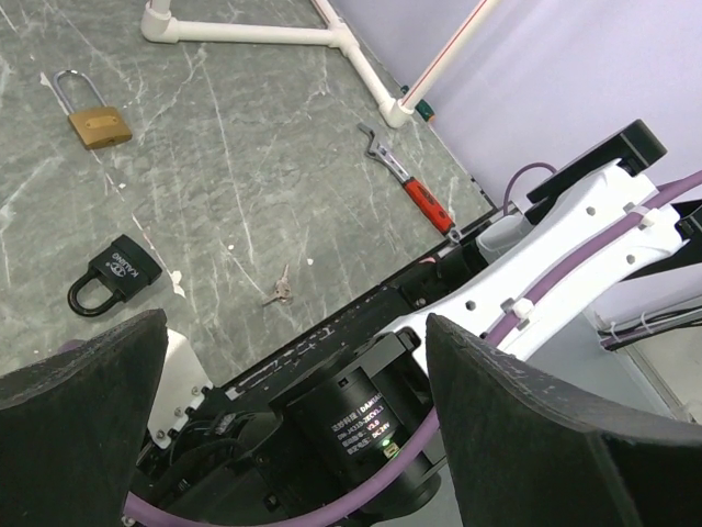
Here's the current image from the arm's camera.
Distance between the brass padlock at (97, 121) and the black padlock at (113, 276) please
Answer in centimeters. Just the number. Answer: 20.5
distance from camera to the brass padlock at (97, 121) in centimeters? Just the number. Answer: 52.8
Range to the small silver key at (279, 287) in centimeters? Just the number. Answer: 57.3
At what distance from the camera does the black padlock at (113, 276) appear in centimeters? Just the number. Answer: 44.8
Seen from the camera, which is farther off, the spot at (199, 83) or the spot at (98, 349)? Answer: spot at (199, 83)
